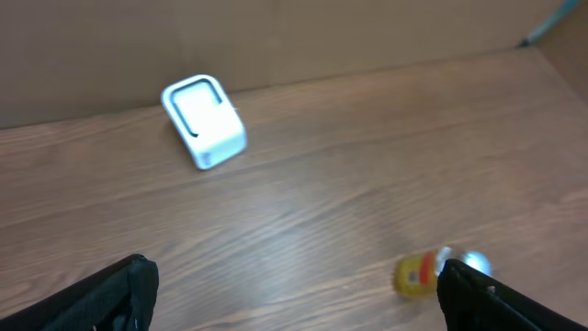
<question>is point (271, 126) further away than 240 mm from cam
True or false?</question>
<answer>true</answer>
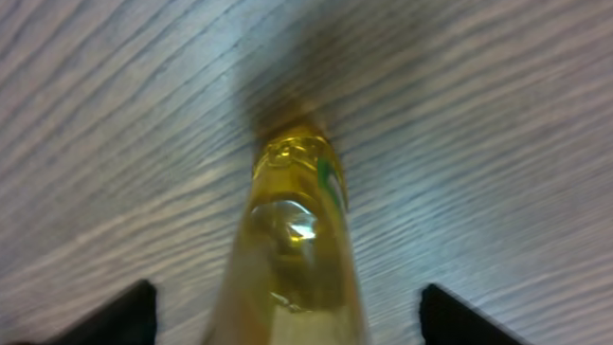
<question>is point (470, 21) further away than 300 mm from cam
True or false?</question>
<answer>false</answer>
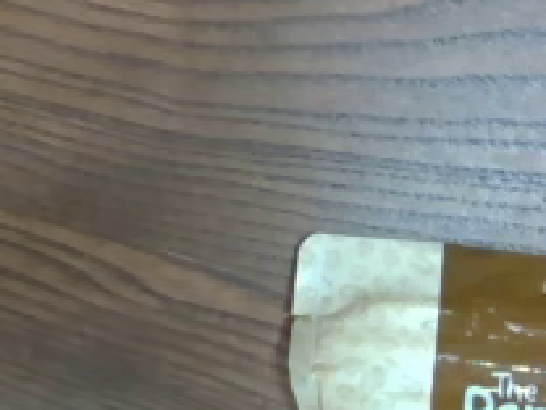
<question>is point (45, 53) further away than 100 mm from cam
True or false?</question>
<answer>true</answer>
